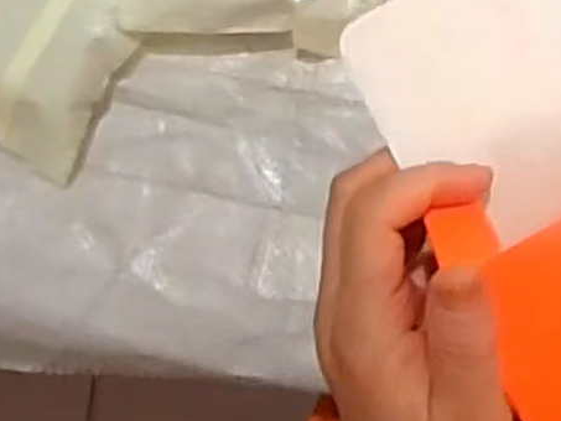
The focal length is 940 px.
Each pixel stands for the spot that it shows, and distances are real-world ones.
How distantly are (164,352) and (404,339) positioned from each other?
20.4cm

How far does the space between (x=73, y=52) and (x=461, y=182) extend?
0.766ft

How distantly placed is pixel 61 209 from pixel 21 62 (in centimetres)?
7.6

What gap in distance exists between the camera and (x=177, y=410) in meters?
1.180

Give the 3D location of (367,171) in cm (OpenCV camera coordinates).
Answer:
(2.9, -1.3, 31.4)

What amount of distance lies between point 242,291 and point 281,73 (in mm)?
109

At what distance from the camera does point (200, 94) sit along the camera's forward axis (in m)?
0.475

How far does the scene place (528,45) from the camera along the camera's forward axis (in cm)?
30.1

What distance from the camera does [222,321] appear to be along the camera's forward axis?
0.467 metres

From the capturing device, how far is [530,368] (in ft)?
1.002

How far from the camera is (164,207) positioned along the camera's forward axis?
0.478m

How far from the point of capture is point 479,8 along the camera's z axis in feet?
0.971

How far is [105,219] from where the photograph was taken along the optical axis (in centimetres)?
48.0

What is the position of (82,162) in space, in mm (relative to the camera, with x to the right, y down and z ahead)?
(-99, -24, 480)

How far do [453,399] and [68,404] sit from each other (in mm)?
1276

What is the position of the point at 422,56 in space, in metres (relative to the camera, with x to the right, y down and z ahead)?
(0.046, -0.050, 0.300)

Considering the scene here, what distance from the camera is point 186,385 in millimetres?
1168
